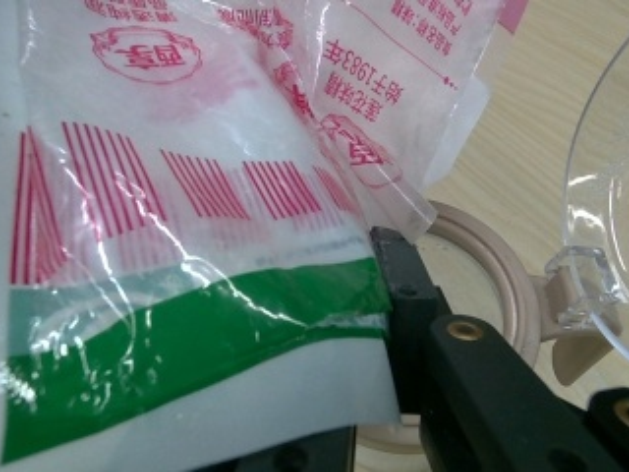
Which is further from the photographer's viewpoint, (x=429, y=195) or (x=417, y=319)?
(x=429, y=195)

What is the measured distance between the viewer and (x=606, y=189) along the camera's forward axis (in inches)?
4.44

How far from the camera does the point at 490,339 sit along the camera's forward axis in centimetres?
7.0

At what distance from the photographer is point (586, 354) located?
14.5 cm

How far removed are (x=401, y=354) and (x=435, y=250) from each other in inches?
2.76

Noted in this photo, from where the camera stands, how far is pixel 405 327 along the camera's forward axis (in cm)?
7.8

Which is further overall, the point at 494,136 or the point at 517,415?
the point at 494,136

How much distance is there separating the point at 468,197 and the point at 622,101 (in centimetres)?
15.5

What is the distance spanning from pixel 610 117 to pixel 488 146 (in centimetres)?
17.8

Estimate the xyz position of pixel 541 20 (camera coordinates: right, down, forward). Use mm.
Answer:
(188, -178, 344)

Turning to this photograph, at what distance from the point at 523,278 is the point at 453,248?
2.6cm

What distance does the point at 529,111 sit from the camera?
29.0cm

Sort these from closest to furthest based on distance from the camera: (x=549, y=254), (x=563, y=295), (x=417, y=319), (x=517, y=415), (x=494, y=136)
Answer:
1. (x=517, y=415)
2. (x=417, y=319)
3. (x=563, y=295)
4. (x=549, y=254)
5. (x=494, y=136)

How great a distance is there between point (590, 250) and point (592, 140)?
0.097 feet

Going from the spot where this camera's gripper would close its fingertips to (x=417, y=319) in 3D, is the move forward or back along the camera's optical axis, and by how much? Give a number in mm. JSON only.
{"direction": "back", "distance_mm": 34}

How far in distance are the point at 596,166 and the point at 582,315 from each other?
0.041 m

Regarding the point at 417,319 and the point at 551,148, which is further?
the point at 551,148

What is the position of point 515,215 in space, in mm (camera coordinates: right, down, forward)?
(118, -12, 245)

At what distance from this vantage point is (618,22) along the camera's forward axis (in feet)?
1.087

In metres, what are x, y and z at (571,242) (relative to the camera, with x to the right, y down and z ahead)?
(0.071, 0.002, 0.115)

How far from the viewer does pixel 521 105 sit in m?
0.294

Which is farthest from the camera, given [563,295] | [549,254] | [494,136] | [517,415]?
[494,136]

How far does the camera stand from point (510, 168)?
10.44 inches

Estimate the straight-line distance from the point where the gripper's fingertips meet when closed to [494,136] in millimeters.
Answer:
214

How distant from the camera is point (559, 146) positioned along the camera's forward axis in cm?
26.9

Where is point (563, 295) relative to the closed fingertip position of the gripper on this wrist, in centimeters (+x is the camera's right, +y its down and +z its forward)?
(5.7, 0.8, 0.6)
